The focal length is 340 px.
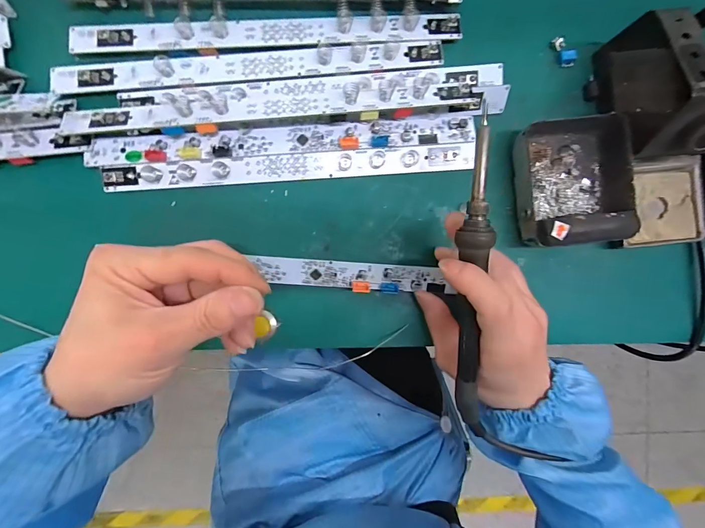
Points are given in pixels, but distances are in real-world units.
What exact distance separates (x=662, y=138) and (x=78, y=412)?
0.393 metres

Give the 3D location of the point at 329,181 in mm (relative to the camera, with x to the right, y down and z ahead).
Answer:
(-18, -65, 268)

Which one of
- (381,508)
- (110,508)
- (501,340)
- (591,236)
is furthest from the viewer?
(110,508)

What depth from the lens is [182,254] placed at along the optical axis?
0.174 m

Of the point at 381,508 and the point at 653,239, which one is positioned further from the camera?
the point at 381,508

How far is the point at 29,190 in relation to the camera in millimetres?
262

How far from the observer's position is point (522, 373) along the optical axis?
22.6 cm

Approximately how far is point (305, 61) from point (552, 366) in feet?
0.983

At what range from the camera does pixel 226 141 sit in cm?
25.5

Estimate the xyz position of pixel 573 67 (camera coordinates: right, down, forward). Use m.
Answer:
(0.180, -0.160, 0.279)

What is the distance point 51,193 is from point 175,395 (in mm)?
996

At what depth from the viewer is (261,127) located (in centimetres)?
26.1

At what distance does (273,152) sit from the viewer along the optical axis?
0.260m

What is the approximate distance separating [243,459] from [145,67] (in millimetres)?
387

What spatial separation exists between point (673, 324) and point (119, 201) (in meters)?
0.476

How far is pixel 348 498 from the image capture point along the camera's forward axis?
34.8 cm

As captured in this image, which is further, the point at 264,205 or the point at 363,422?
the point at 363,422

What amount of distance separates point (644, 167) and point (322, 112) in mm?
254

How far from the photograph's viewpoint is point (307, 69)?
26.1 centimetres

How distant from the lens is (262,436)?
381 millimetres

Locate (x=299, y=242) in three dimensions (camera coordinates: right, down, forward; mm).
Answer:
(-43, -18, 276)

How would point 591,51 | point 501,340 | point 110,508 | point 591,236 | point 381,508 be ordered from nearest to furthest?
1. point 501,340
2. point 591,236
3. point 591,51
4. point 381,508
5. point 110,508

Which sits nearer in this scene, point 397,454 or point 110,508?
point 397,454
